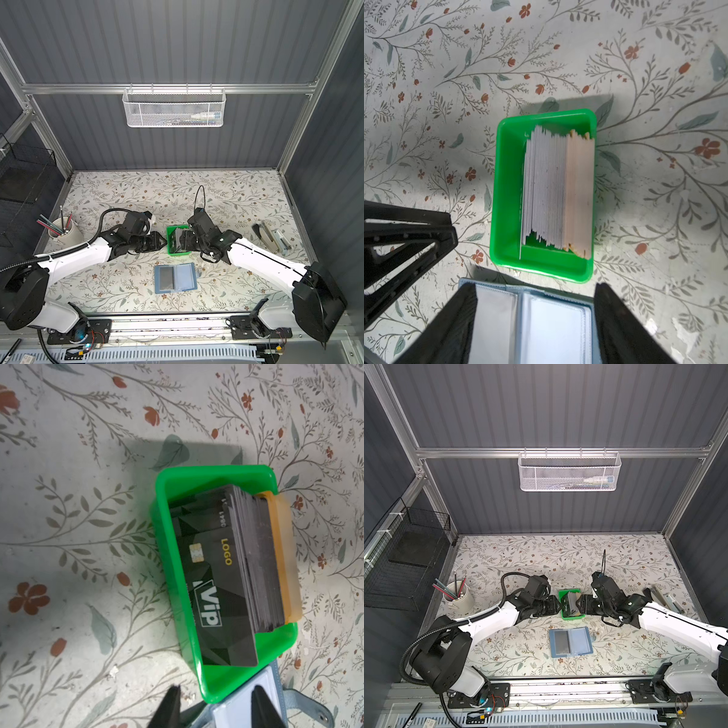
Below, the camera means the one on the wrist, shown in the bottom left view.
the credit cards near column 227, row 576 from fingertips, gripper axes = Right: 1.0 cm, then up: 1.9 cm, then forward: 6.5 cm.
